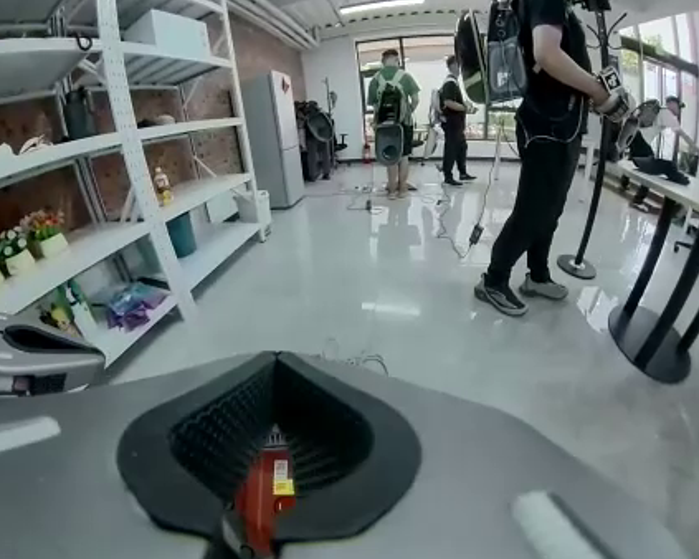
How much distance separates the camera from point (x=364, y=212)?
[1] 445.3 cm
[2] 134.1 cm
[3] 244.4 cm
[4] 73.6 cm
3

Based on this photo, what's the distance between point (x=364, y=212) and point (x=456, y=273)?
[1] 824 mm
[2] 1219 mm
2

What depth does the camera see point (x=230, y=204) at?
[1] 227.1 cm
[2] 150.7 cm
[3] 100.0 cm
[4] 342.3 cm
1

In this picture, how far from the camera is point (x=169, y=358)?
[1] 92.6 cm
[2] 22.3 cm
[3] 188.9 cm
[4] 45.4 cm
1

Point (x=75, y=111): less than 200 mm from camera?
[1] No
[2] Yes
1

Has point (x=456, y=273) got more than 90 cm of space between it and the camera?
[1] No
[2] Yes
2

